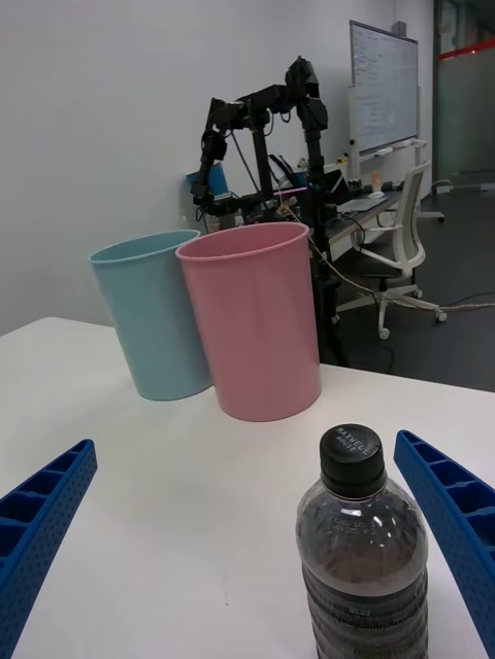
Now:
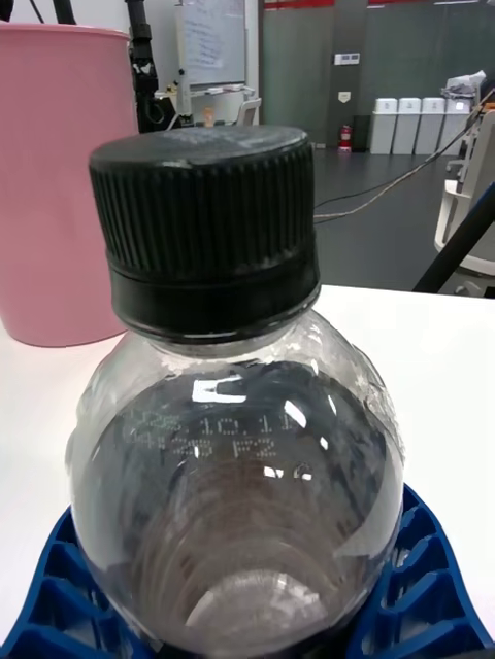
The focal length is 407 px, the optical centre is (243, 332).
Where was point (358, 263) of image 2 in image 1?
out of view
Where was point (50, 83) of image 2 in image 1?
[262, 277]
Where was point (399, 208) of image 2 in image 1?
out of view
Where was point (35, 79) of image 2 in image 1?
[255, 276]
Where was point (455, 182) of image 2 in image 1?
out of view
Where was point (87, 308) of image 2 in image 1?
[272, 399]
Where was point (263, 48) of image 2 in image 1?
[438, 97]
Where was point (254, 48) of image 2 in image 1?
[427, 100]
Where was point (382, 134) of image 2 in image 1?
out of view
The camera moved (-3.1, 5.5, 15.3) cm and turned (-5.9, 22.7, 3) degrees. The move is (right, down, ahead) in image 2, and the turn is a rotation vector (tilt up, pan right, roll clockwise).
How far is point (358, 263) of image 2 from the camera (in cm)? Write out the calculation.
Same point in image 1: out of view, so can't triangulate
Estimated depth ≈ 257.5 cm
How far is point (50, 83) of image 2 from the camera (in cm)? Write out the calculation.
Same point in image 1: (262, 277)
Lens distortion: too large to triangulate
Estimated depth ≈ 24.8 cm
